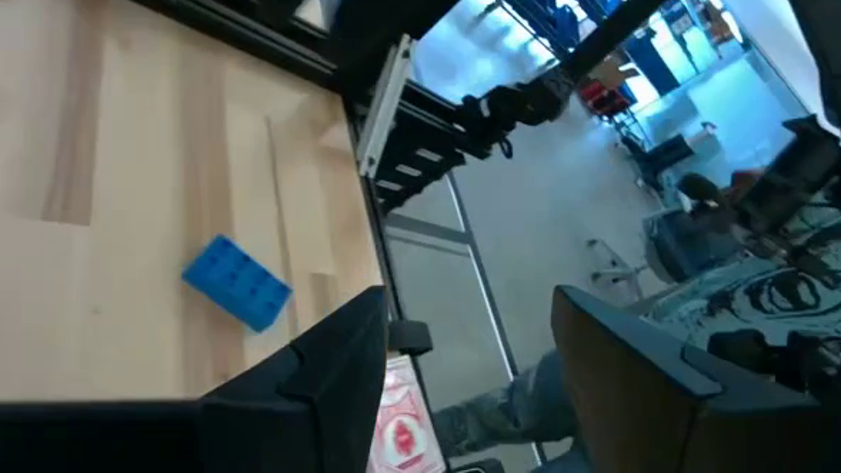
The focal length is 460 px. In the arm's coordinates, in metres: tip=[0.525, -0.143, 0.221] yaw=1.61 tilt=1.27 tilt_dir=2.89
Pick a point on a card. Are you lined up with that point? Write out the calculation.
Card: at (406, 423)
Going straight down, the gripper lands: below the picture
Gap right in the picture ≈ 0.152 m
Gap up in the picture ≈ 0.077 m
Picture right, in the arm's axes = (cos(yaw), sin(yaw)) = (cos(1.61), sin(1.61)) = (-0.039, 0.999)
Picture up, in the arm's axes = (-sin(yaw), cos(yaw)) = (-0.999, -0.039)
Move = gap right × picture right + gap up × picture up = 0.152 × (-0.039, 0.999) + 0.077 × (-0.999, -0.039) = (-0.083, 0.149) m
Goal = tip + move = (0.525, -0.143) + (-0.083, 0.149) = (0.442, 0.006) m
Length of the move = √((-0.083)² + 0.149²) = 0.171 m
Lined up (within 0.02 m)? 0.171 ≥ 0.02, so no
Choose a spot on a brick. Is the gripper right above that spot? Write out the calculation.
Brick: at (236, 283)
Going straight down, the gripper lands: below the picture
Gap right in the picture ≈ -0.003 m
Gap up in the picture ≈ 0.121 m
Picture right, in the arm's axes = (cos(yaw), sin(yaw)) = (cos(1.61), sin(1.61)) = (-0.039, 0.999)
Picture up, in the arm's axes = (-sin(yaw), cos(yaw)) = (-0.999, -0.039)
Move = gap right × picture right + gap up × picture up = -0.003 × (-0.039, 0.999) + 0.121 × (-0.999, -0.039) = (-0.121, -0.008) m
Goal = tip + move = (0.525, -0.143) + (-0.121, -0.008) = (0.404, -0.151) m
Length of the move = √((-0.121)² + (-0.008)²) = 0.121 m
Lined up (within 0.02 m)? 0.121 ≥ 0.02, so no
